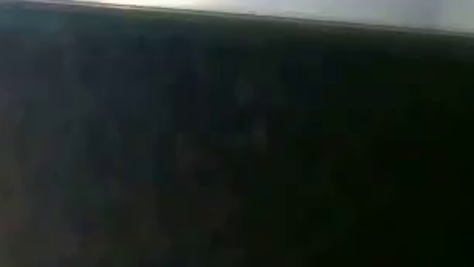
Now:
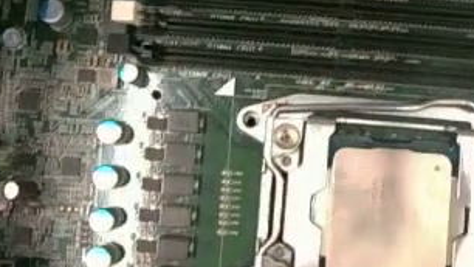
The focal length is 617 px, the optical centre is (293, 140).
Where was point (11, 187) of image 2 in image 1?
out of view
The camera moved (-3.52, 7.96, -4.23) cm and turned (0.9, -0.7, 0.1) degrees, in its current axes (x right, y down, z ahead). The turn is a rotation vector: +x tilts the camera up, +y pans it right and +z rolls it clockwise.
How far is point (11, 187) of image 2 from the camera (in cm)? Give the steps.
In image 1: out of view, so can't triangulate
Depth ≈ 19.2 cm
